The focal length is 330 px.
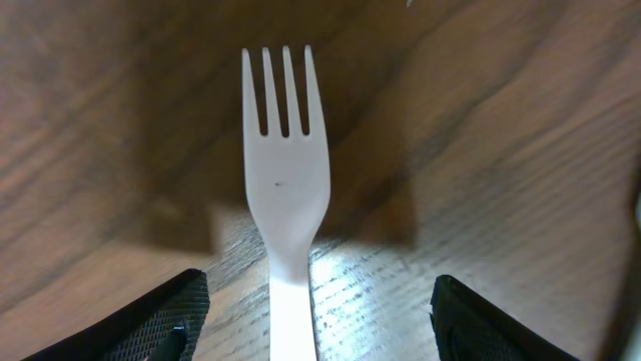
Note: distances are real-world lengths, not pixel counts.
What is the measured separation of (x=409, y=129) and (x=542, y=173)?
44mm

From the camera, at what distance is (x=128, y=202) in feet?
0.340

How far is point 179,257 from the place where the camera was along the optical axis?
4.25 inches

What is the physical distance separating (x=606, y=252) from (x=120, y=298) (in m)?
0.164

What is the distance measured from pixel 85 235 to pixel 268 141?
7.0 cm

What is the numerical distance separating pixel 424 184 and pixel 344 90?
38mm

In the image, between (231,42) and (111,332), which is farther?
(231,42)

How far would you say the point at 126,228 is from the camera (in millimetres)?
106

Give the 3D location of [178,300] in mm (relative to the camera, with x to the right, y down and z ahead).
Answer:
(-35, 31, 81)

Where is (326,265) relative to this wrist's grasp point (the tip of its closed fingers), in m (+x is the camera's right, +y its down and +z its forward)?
(0.003, -0.006, 0.013)

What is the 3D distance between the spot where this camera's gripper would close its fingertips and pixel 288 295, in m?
0.018

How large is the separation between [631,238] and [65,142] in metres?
0.182

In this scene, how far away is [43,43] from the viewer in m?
0.093

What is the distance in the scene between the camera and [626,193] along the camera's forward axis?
0.331ft

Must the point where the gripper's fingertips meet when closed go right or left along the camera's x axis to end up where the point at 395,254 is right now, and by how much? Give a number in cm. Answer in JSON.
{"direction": "right", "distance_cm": 2.6}

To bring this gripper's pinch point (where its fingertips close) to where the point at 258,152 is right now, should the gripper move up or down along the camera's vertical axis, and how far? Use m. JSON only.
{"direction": "up", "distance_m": 0.043}

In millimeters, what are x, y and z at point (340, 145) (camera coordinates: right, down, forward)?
(7, -10, 98)

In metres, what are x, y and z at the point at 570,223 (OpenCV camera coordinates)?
(0.081, 0.014, 0.103)

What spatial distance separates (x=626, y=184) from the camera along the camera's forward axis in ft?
0.329

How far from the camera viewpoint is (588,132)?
0.097m

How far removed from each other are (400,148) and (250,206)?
0.161 ft

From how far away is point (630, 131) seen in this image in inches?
3.80

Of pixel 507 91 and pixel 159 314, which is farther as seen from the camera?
pixel 507 91

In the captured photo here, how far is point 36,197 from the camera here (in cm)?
10.4
